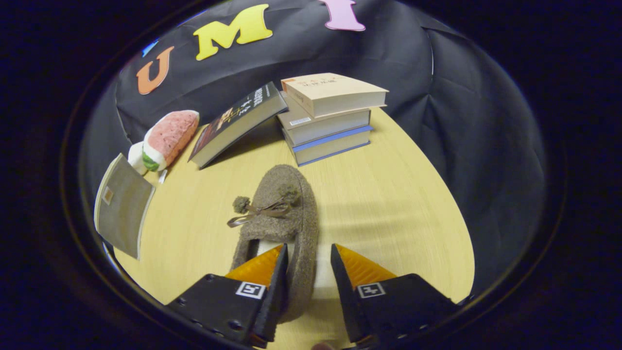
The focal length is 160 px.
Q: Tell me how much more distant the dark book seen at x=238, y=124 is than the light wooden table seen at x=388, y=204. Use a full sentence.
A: Behind the light wooden table seen at x=388, y=204, at a greater camera distance, sits the dark book seen at x=238, y=124, by 2.6 inches.
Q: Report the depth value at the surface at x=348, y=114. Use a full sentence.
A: Seen from the camera, the surface at x=348, y=114 lies at a depth of 9.9 inches.
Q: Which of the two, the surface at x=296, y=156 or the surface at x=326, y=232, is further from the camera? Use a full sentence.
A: Between the surface at x=296, y=156 and the surface at x=326, y=232, the object deeper in the scene is the surface at x=296, y=156.
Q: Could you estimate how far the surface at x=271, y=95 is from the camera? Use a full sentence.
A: From the lens, the surface at x=271, y=95 is about 9.9 inches away.
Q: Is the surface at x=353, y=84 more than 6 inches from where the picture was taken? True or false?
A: True
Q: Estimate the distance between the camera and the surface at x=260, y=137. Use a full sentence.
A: In this image, the depth of the surface at x=260, y=137 is roughly 14.8 inches.
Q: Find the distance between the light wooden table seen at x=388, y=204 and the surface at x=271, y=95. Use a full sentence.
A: The distance of the light wooden table seen at x=388, y=204 from the surface at x=271, y=95 is about 11.6 inches.
